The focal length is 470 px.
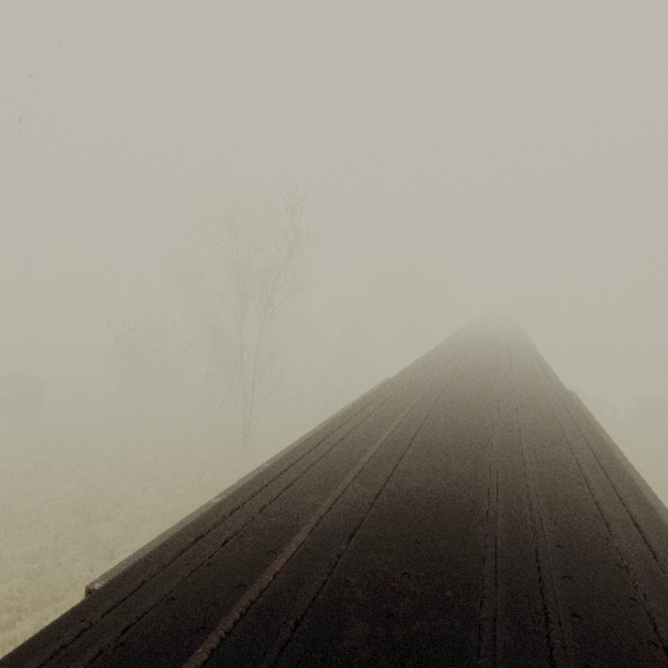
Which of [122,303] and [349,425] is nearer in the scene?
[349,425]

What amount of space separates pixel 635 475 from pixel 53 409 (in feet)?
103

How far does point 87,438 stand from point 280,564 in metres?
23.1

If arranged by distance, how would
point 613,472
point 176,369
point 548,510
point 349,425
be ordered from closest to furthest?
point 548,510 < point 613,472 < point 349,425 < point 176,369

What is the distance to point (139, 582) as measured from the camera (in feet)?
8.92

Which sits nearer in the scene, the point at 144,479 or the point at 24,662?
the point at 24,662

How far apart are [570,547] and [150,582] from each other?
8.27ft

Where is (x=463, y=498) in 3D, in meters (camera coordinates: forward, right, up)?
(3.31, 0.96, -1.21)

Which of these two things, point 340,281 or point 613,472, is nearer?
point 613,472

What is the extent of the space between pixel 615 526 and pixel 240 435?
19.0m

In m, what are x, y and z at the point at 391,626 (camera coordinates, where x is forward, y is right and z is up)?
(2.01, 0.26, -1.29)

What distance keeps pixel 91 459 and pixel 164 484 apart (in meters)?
3.82

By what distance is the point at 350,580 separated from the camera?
238 centimetres

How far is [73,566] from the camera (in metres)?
12.2

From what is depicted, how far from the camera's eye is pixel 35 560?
41.7ft

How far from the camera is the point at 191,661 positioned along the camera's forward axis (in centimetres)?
192

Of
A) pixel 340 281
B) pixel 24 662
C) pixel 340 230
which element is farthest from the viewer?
pixel 340 281

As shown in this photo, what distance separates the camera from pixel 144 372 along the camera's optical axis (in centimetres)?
3068

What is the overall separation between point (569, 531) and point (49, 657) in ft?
9.68

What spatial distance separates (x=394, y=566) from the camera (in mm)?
2476

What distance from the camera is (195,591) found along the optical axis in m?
2.52
